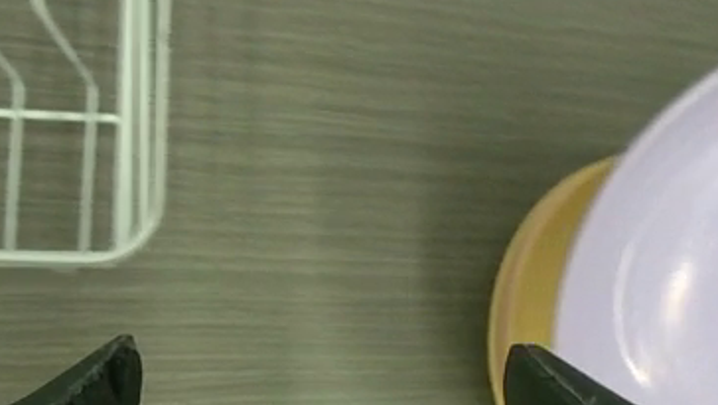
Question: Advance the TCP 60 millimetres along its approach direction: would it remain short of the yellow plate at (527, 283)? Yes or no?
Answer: yes

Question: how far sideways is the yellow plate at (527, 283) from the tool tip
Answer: Around 0.084 metres right.

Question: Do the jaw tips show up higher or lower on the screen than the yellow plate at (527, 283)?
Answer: In the photo, the jaw tips appear lower than the yellow plate at (527, 283).

